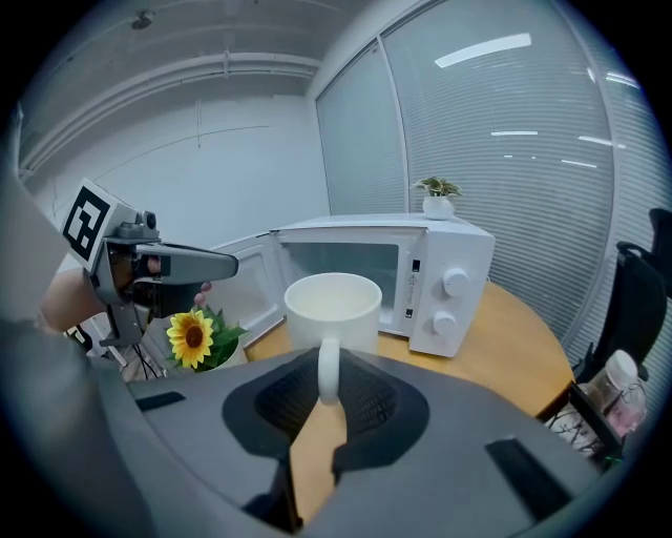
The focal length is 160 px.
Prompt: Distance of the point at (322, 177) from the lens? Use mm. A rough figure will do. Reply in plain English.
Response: It's 1706 millimetres away.

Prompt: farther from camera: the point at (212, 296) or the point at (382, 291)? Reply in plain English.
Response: The point at (382, 291).

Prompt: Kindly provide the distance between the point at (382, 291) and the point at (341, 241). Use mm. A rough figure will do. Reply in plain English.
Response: About 222 millimetres, straight-line.

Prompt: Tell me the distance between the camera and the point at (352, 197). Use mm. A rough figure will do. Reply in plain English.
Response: 1396 millimetres from the camera.

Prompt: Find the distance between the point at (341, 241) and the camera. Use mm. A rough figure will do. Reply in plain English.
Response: The camera is 302 millimetres from the point at (341, 241).

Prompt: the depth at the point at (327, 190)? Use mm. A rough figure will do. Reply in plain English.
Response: Roughly 1776 millimetres.

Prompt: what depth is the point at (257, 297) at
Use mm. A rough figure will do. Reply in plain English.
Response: About 369 millimetres.

